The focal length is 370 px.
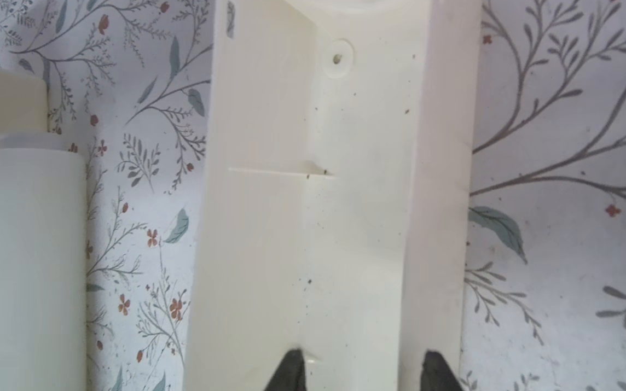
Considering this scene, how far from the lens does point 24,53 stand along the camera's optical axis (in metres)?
0.409

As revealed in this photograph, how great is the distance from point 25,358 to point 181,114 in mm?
183

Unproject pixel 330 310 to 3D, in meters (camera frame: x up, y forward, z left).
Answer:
(-0.050, 0.176, -0.010)

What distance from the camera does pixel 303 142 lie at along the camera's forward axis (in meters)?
0.180

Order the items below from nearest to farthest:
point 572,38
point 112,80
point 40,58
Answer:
point 572,38 < point 112,80 < point 40,58

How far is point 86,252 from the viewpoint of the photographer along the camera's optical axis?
1.065ft

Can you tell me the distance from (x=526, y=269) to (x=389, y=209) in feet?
0.196

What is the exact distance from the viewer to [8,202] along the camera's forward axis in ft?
0.916

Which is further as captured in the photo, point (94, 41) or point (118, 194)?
point (94, 41)

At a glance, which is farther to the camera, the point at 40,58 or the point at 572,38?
the point at 40,58

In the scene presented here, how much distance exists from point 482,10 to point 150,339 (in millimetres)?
275

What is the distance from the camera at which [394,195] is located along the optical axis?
16.2 centimetres

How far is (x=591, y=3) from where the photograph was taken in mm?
121

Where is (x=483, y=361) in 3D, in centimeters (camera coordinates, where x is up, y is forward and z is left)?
(-6.3, 14.5, -7.0)

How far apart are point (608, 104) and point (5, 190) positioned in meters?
0.351

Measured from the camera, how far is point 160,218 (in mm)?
271

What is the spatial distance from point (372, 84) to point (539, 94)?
0.232ft

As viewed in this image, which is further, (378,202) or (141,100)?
(141,100)

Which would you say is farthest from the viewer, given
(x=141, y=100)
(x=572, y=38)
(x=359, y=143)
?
(x=141, y=100)

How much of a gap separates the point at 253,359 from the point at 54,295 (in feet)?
0.651

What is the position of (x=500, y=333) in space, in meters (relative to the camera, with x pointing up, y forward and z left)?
(-0.051, 0.141, -0.075)

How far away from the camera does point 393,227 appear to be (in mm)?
161

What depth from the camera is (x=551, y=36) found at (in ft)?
0.423
